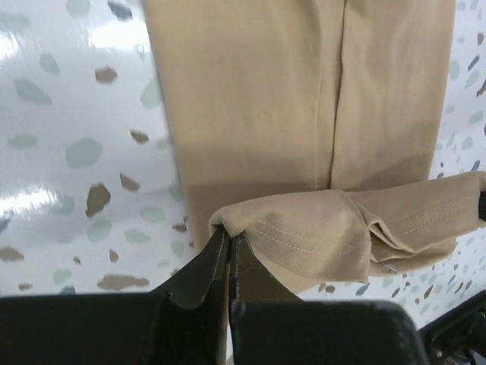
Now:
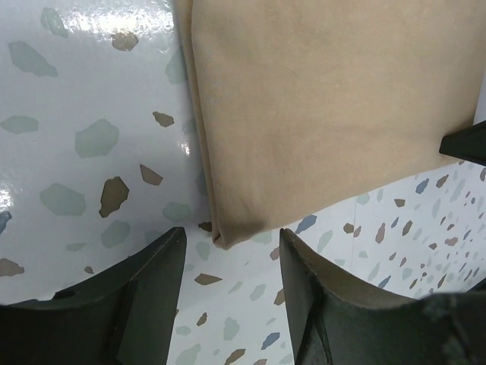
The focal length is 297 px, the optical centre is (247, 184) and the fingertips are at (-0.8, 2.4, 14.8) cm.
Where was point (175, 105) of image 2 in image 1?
[150, 126]
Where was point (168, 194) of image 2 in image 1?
[144, 198]
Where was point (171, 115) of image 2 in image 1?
[146, 134]
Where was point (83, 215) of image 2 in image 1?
[72, 214]
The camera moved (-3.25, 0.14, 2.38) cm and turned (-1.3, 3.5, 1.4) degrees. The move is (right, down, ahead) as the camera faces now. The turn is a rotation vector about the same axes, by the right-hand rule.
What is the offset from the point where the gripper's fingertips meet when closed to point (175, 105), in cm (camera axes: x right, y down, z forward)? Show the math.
In image 1: (150, 126)
Lens distortion: small
Without the rotation = (150, 126) rotated by (1.3, -3.5, -1.4) degrees = (127, 120)
Shift in x = 127 - 175 = -48 px
Pixels from centre = 127 - 247 = -120 px
Depth = (focal length * move right - pixels from centre * move ahead) / shift = (297 * (-3.25) - (-120) * 2.38) / (-48) = (-965.25 - (-285.6)) / (-48) = -679.65 / (-48) = 14.2 cm
Right of the camera = (x - centre x) * depth / focal length = (175 - 247) * 14.2 / 297 = -3.4 cm
Down from the camera = (y - centre y) * depth / focal length = (105 - 184) * 14.2 / 297 = -3.8 cm
From the fingertips = (right, down, depth) - fingertips = (-3.4, -3.8, 14.2) - (-0.8, 2.4, 14.8) = (-2.6, -6.2, -0.6) cm
Between the fingers? no
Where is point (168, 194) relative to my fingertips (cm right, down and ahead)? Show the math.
In image 1: (144, 198)
Lens distortion: small
Without the rotation = (144, 198) rotated by (1.3, -3.5, -1.4) degrees = (124, 194)
Shift in x = 124 - 168 = -44 px
Pixels from centre = 124 - 247 = -123 px
Depth = (focal length * move right - pixels from centre * move ahead) / shift = (297 * (-3.25) - (-123) * 2.38) / (-44) = (-965.25 - (-292.74)) / (-44) = -672.51 / (-44) = 15.3 cm
Right of the camera = (x - centre x) * depth / focal length = (168 - 247) * 15.3 / 297 = -4.1 cm
Down from the camera = (y - centre y) * depth / focal length = (194 - 184) * 15.3 / 297 = 0.5 cm
From the fingertips = (right, down, depth) - fingertips = (-4.1, 0.5, 15.3) - (-0.8, 2.4, 14.8) = (-3.3, -1.9, 0.5) cm
Between the fingers? no
